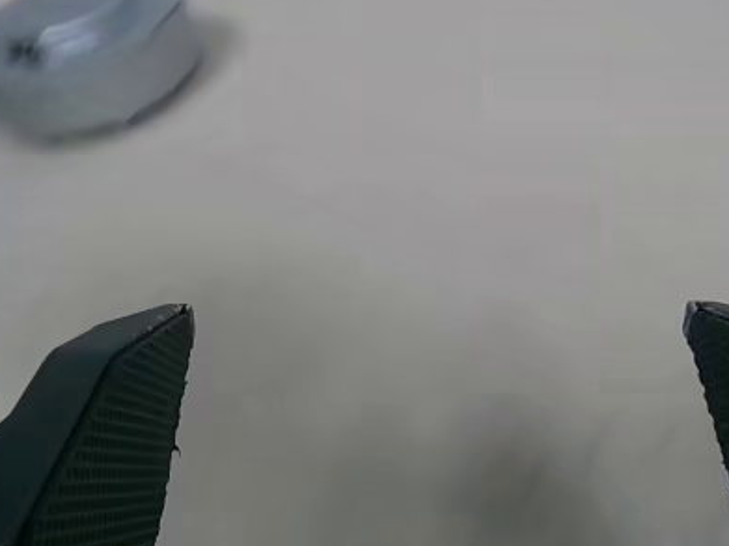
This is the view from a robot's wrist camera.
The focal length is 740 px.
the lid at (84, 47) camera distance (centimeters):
23.6
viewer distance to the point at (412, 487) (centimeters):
14.1
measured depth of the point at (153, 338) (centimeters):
8.6
